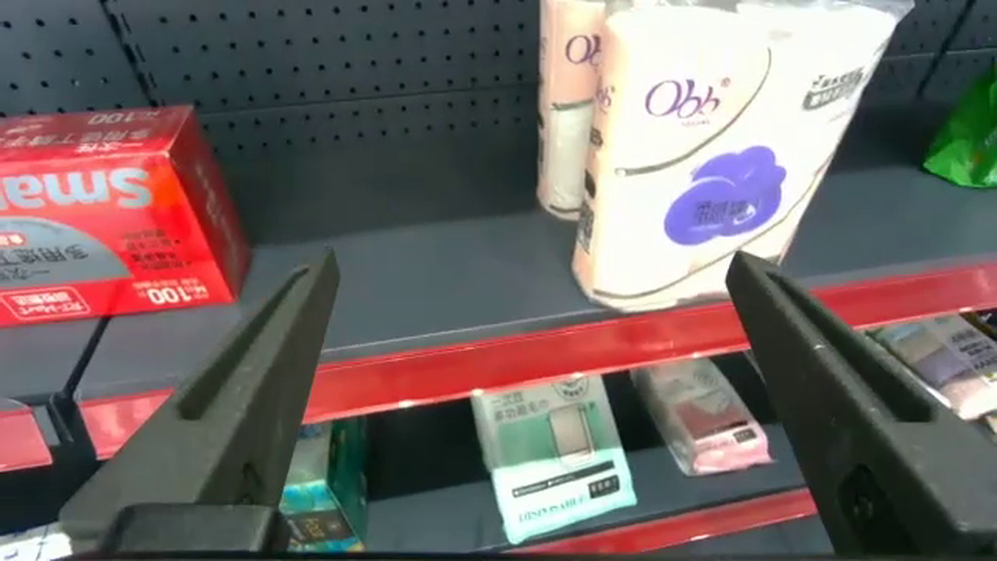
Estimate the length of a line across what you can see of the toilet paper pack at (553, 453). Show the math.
Physical size ≈ 16.8 cm
Edges: (491, 471), (617, 435)
Size in the image = √((617 - 491)² + (471 - 435)²) = 131 px
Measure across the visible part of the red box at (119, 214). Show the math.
Physical size ≈ 13.3 cm
Edges: (112, 111), (126, 311)
Size in the image = √((126 - 112)² + (311 - 111)²) = 200 px
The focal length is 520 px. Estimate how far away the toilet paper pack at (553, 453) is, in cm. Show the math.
Distance from the camera = focal length × physical size / size in the image = 520 × 16.8 / 131 = 66.7 cm
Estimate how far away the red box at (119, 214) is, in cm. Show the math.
Distance from the camera = focal length × physical size / size in the image = 520 × 13.3 / 200 = 34.6 cm
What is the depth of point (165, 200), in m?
0.31
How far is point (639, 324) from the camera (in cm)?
36.7
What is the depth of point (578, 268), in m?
0.37
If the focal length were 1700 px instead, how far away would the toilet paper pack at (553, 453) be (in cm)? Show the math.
Distance from the camera = focal length × physical size / size in the image = 1700 × 16.8 / 131 = 218.0 cm
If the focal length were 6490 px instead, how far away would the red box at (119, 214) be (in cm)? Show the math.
Distance from the camera = focal length × physical size / size in the image = 6490 × 13.3 / 200 = 431.6 cm
